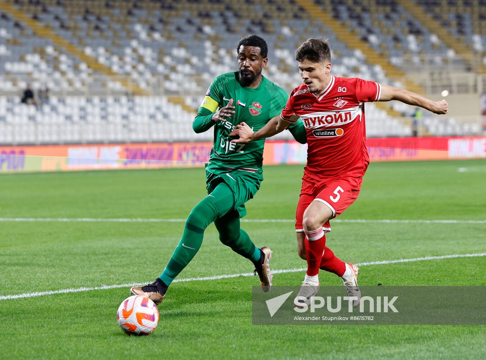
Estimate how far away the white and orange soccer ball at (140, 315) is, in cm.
800.0
